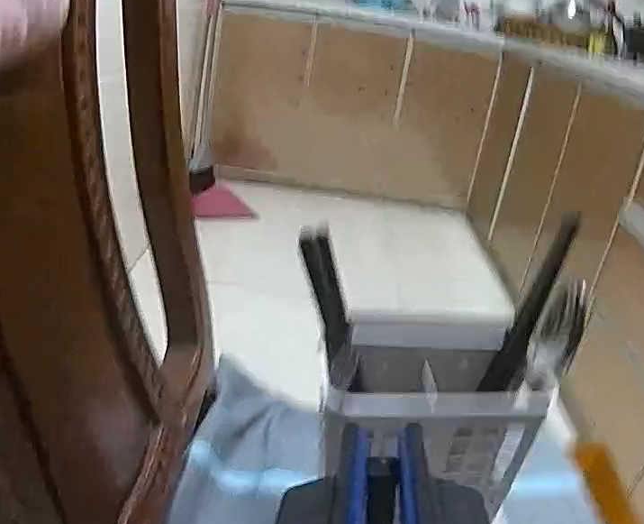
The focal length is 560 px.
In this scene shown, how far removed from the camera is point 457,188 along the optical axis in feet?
7.587

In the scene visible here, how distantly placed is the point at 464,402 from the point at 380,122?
2019 mm

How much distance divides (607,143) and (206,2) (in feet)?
4.528

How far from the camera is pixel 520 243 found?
1.665 metres

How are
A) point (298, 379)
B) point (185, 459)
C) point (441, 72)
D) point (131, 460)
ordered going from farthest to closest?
point (441, 72) > point (298, 379) > point (185, 459) > point (131, 460)

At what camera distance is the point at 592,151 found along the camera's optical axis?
1241mm

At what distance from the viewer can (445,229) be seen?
2.172 metres

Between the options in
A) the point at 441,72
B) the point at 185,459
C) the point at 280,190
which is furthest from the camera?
the point at 280,190

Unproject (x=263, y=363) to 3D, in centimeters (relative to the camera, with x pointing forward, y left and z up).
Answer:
(126.7, 13.8, -23.2)

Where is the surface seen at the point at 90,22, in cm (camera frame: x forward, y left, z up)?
(24.4, 11.8, 12.1)

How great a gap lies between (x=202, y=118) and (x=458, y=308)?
45.24 inches

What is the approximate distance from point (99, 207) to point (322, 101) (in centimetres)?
202.0

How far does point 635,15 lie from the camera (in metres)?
1.718

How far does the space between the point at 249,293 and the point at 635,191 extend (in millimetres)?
1028

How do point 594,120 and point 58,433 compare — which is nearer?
point 58,433

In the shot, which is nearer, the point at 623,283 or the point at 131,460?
the point at 131,460

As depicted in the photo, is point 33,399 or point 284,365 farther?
point 284,365

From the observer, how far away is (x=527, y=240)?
1.611 m

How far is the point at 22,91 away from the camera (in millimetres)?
197

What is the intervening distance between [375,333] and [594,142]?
1.122m

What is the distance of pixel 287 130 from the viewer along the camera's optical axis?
88.61 inches

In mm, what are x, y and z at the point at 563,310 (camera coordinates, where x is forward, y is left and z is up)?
(335, -156, -30)

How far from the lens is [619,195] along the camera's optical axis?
3.567 feet
